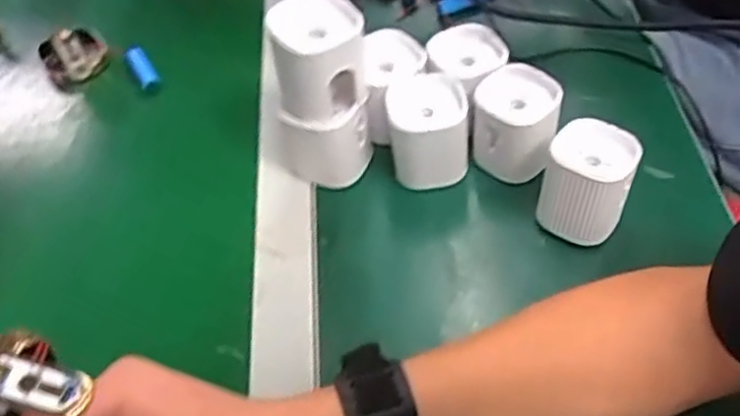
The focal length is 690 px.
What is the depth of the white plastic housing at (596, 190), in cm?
47.0
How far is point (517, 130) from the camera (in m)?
0.481
